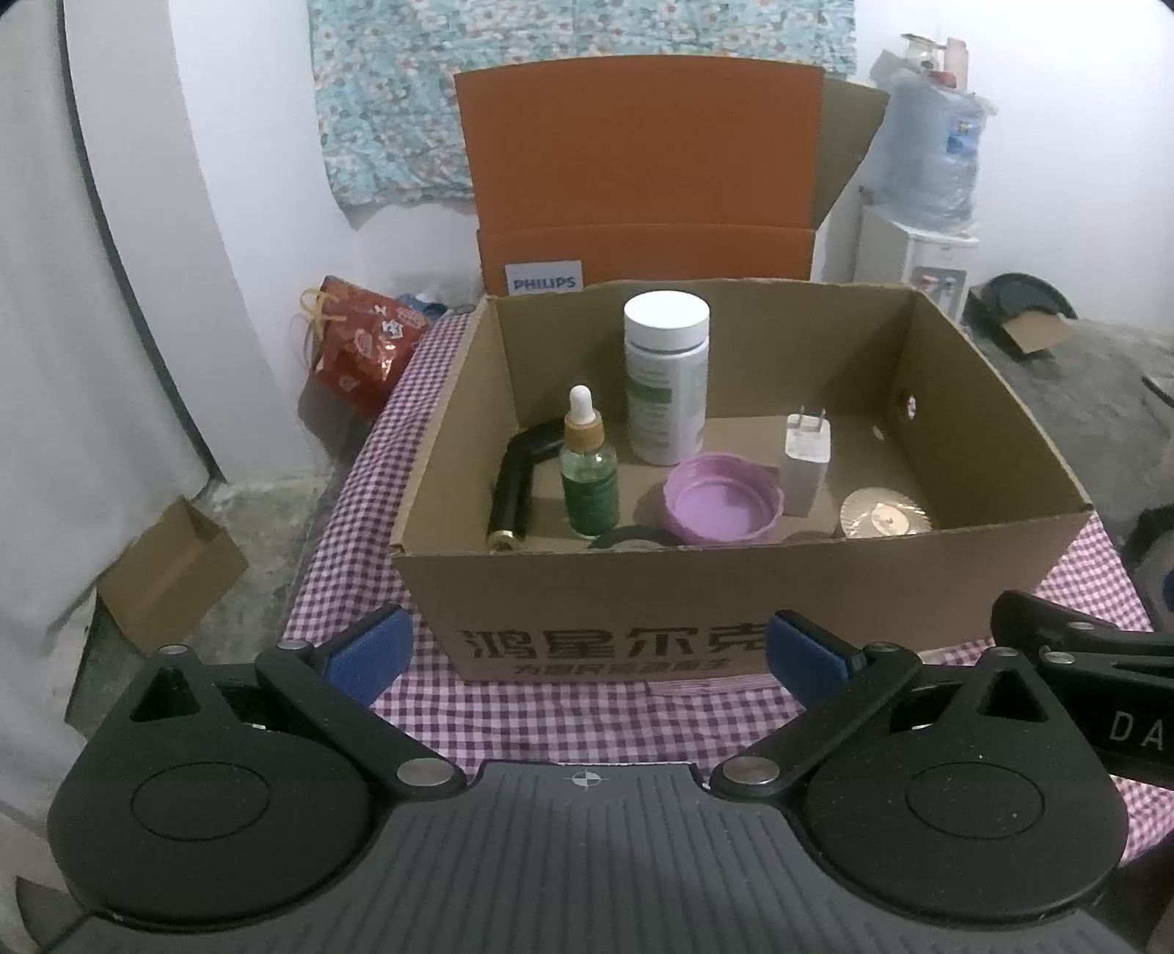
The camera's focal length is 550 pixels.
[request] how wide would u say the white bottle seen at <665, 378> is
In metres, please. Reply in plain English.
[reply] The real-world width of the white bottle seen at <665, 378> is close to 0.048 meters.
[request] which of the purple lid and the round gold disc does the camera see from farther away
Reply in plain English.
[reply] Of the purple lid and the round gold disc, the camera is farther from the purple lid.
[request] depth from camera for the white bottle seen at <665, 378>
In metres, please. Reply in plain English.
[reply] The white bottle seen at <665, 378> appears at a camera distance of 0.302 meters.
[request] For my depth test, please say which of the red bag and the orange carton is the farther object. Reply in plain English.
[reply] In this photo, of the red bag and the orange carton, the more distant one is the red bag.
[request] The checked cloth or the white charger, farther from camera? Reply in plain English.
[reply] Given the checked cloth and the white charger, the farther one from the lens is the white charger.
